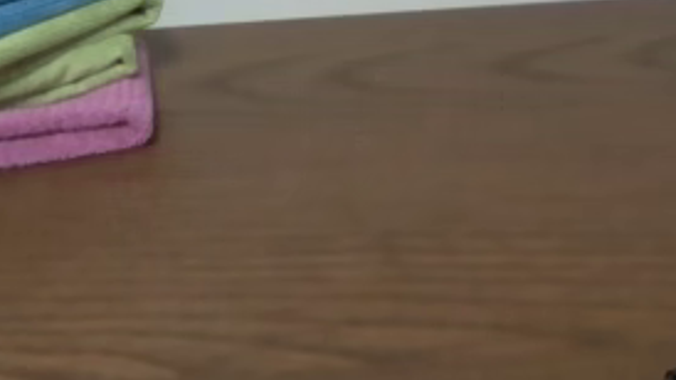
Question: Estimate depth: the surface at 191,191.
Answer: 43.4 centimetres

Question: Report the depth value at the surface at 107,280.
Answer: 37.5 centimetres

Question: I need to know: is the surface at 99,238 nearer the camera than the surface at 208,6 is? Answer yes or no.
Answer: yes

